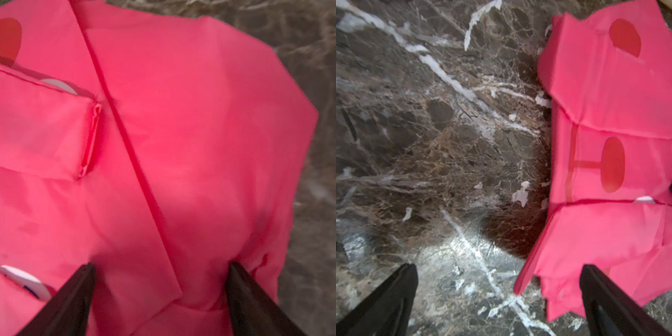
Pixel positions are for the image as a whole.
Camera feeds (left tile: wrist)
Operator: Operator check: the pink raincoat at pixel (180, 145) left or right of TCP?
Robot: Right
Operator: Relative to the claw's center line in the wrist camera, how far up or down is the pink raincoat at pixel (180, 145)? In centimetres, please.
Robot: Up by 5.5 centimetres
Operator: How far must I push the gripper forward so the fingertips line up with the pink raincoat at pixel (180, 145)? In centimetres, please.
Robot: 2.7 centimetres
